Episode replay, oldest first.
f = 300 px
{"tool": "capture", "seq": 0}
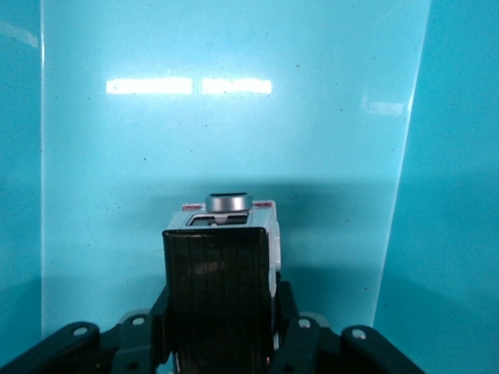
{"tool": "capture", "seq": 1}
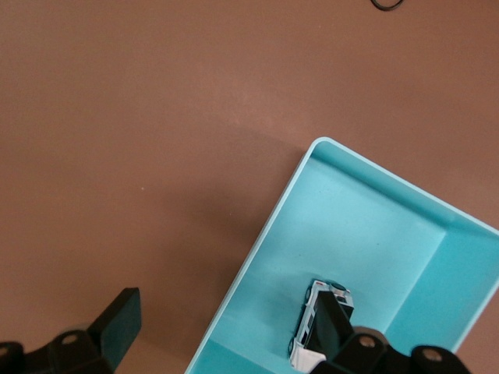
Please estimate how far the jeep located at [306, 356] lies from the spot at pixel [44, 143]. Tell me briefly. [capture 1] Straight line: 17.5 inches.
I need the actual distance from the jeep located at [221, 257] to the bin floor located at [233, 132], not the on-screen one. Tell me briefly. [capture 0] About 3.1 inches apart.
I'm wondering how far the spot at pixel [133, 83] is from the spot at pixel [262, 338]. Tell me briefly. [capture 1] I get 15.4 inches.
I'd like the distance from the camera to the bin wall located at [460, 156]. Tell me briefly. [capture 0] The bin wall located at [460, 156] sits about 5.6 inches away.
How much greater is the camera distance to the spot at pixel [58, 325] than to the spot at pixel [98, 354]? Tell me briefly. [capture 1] 12.8 inches.
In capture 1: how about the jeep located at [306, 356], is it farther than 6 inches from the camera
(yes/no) Yes.
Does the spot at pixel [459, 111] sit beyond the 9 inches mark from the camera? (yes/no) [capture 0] No.
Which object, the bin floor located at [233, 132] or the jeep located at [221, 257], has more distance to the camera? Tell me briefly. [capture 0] The bin floor, it's more distant.
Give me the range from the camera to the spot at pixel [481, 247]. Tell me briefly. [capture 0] Around 5.0 inches.
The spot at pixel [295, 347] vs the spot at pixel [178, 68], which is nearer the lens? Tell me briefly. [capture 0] It looks like the spot at pixel [295, 347] is nearer.
